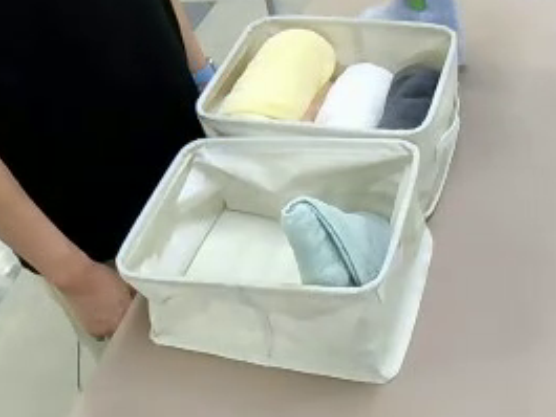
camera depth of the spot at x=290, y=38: 99 cm
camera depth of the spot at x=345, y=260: 68 cm
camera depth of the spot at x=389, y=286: 70 cm
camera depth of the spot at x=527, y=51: 112 cm
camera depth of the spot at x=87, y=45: 81 cm
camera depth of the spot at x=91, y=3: 79 cm
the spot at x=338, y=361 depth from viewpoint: 73 cm
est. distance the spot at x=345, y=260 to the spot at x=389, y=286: 6 cm
